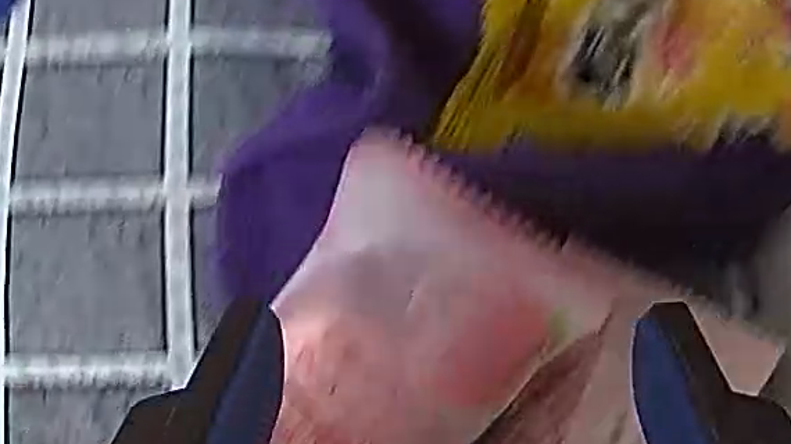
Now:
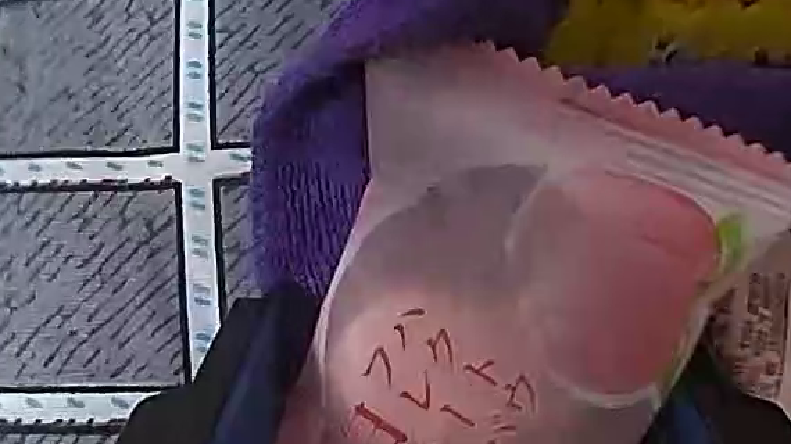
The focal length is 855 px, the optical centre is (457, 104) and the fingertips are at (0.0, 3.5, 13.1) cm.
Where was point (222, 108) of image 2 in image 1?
[197, 150]
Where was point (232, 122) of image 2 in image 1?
[204, 161]
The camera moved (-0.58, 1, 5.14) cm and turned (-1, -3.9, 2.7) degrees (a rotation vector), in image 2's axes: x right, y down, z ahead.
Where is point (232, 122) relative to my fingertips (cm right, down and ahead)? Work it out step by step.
Match in image 1: (204, 161)
Lens distortion: too large to triangulate
Depth ≈ 13.6 cm
Right of the camera = (x − centre x) × depth / focal length = (232 − 457) × 13.6 / 855 = -3.6 cm
Down from the camera = (y − centre y) × depth / focal length = (122 − 104) × 13.6 / 855 = 0.3 cm
Offset = (right, down, depth) − fingertips = (-3.6, 0.3, 13.6) − (0.0, 3.5, 13.1) = (-3.6, -3.2, 0.5) cm
Between the fingers? no
